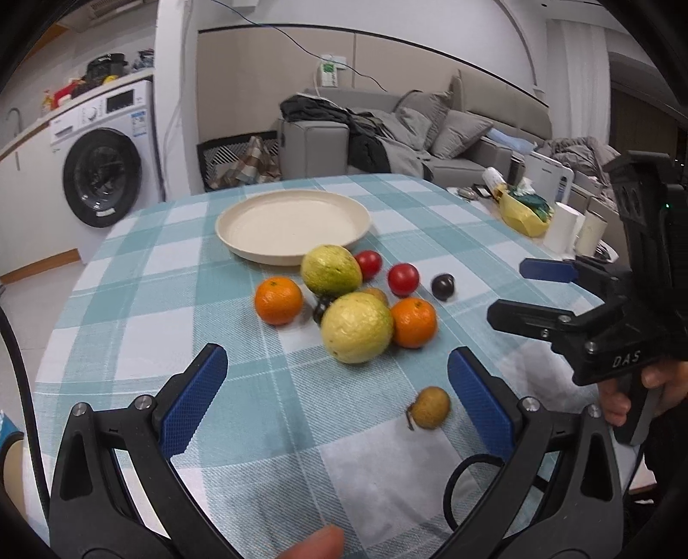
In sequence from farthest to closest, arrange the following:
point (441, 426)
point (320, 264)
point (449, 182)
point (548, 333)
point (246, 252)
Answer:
point (449, 182), point (246, 252), point (320, 264), point (441, 426), point (548, 333)

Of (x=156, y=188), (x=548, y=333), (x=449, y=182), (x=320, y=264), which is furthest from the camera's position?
(x=449, y=182)

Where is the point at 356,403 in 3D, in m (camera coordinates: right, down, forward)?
(0.014, 0.091, 0.165)

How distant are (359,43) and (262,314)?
2.438 meters

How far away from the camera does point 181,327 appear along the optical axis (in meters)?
0.209

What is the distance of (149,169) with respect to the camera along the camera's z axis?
99.9 cm

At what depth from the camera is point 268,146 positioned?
1.867 metres

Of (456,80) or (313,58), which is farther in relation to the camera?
(456,80)

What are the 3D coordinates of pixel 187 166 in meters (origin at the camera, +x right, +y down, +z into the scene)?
(-0.795, -0.555, 1.171)

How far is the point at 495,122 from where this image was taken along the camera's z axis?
2202mm

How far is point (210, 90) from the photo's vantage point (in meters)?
1.488

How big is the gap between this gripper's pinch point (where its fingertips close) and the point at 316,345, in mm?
84

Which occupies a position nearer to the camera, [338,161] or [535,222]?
[535,222]

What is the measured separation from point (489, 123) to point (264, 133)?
173.4 cm

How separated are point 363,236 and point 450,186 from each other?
56.83 inches

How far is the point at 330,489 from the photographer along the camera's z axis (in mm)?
113

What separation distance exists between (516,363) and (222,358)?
235 millimetres

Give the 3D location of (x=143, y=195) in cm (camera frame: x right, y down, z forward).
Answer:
(-98.2, -38.3, 104.4)

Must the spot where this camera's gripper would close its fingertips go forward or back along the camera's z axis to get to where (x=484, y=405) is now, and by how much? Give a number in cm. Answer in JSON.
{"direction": "back", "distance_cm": 6.0}

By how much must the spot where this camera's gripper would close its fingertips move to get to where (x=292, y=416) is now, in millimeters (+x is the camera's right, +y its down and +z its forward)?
(-29, 62, 24)

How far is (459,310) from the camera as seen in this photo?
246 mm

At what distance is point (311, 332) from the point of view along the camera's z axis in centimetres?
22.0

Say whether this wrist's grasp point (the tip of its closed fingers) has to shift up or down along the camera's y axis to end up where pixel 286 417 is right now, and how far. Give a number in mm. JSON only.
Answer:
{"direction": "down", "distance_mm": 62}

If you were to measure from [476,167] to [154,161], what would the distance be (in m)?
2.033

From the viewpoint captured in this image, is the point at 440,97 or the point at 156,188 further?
the point at 440,97

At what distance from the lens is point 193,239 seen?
1.128 feet

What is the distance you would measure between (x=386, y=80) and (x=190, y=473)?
8.664 ft
